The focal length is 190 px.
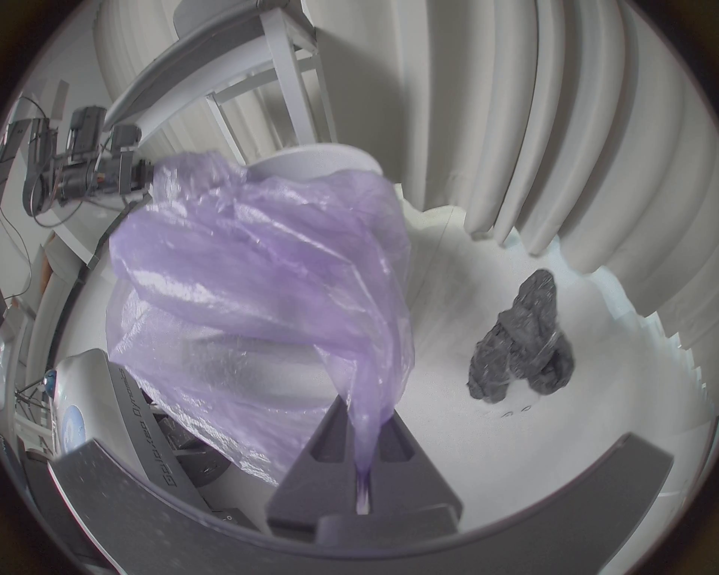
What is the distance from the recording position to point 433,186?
1.169 feet

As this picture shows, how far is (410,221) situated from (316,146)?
317 mm

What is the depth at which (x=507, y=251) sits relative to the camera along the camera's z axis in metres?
0.353

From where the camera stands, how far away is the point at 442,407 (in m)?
0.238

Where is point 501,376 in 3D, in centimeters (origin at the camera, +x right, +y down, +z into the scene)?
(14.9, 9.1, 16.5)

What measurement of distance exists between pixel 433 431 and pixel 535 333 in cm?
18.9

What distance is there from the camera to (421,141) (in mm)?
285

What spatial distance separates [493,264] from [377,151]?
366 mm

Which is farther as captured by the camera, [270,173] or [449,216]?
[449,216]

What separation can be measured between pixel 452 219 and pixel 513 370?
37.2 cm

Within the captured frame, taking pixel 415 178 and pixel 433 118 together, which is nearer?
pixel 433 118

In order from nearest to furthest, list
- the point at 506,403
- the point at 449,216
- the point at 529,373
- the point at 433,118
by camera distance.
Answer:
the point at 529,373 < the point at 506,403 < the point at 433,118 < the point at 449,216

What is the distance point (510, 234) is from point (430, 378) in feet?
1.246

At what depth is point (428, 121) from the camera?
0.807ft

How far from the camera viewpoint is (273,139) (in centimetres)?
55.0

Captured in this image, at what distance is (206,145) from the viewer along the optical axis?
626mm

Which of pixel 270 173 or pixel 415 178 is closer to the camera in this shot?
pixel 270 173

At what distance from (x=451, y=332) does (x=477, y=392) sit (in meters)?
0.120

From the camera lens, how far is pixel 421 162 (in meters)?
0.318

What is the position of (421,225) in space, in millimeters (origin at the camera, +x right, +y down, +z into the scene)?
(144, -148, 423)

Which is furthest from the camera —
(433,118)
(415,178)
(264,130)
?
(264,130)

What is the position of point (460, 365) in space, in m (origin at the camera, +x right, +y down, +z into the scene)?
(0.155, 0.116, 0.264)

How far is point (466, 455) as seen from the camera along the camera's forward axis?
7.68 inches
